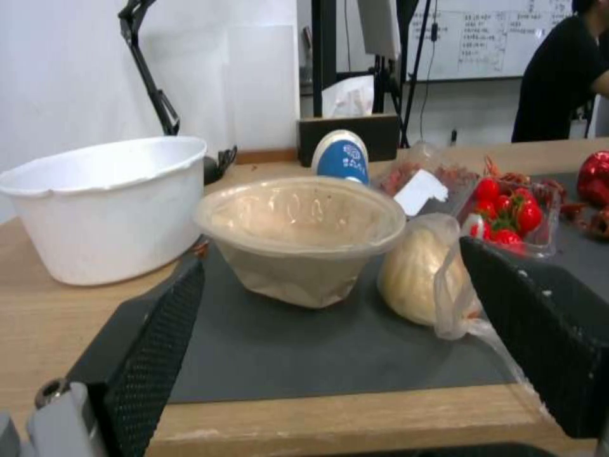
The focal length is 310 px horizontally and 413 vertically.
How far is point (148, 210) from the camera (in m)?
0.328
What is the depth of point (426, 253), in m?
0.254
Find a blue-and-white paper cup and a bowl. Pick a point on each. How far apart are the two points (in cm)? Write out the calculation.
Blue-and-white paper cup: pixel (341, 153), depth ≈ 42.8 cm
Bowl: pixel (297, 251), depth ≈ 21.9 cm
Offset in the image plane ≈ 10.8 cm
Depth offset = 42.8 - 21.9 = 20.9 cm
Straight-line distance = sqrt(offset in the image plane^2 + depth offset^2) = sqrt(10.8^2 + 20.9^2) = 23.5 cm
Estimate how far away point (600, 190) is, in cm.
43.9
